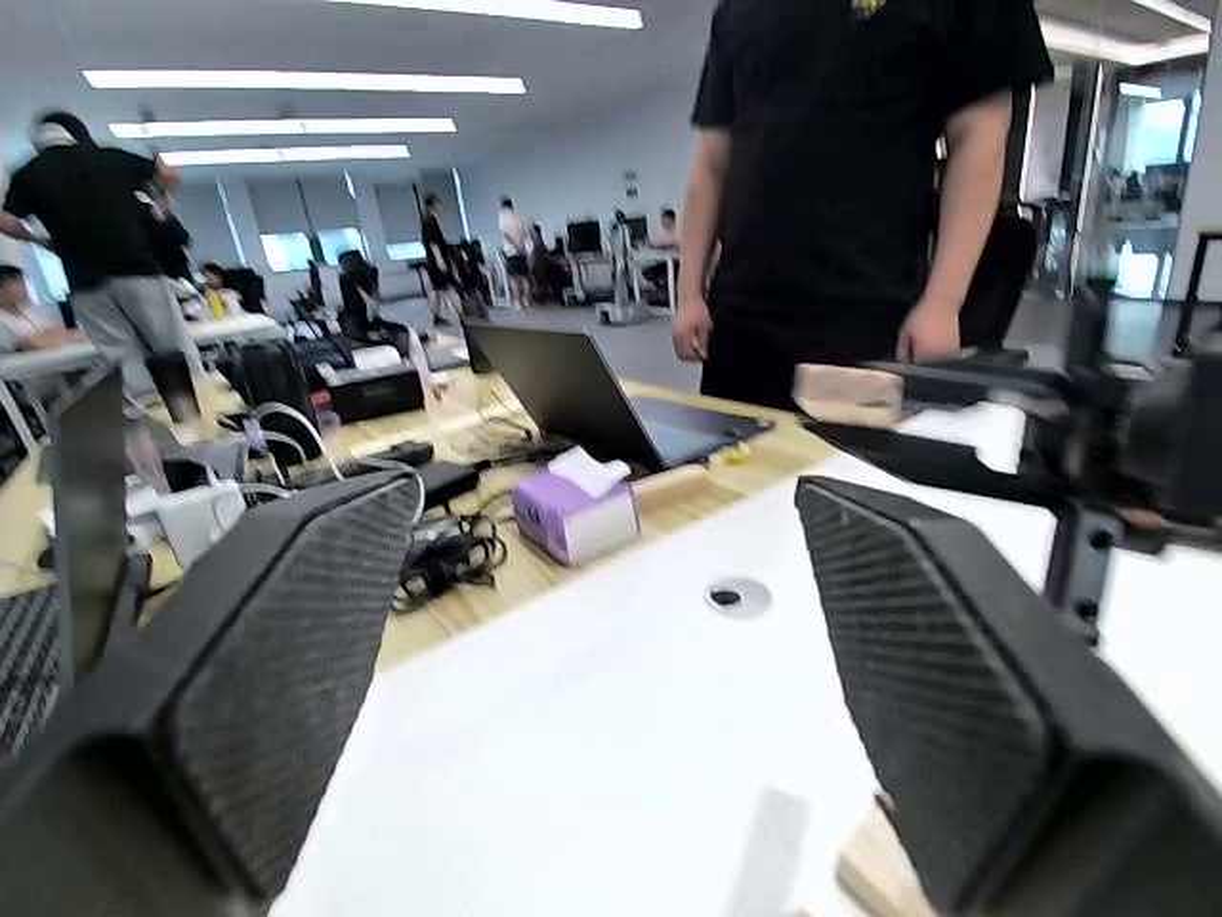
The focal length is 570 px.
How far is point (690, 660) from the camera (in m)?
0.448
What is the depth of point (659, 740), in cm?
38.0
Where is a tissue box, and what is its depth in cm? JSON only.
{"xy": [579, 526], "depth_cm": 59.5}
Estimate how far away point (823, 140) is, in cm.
90.4
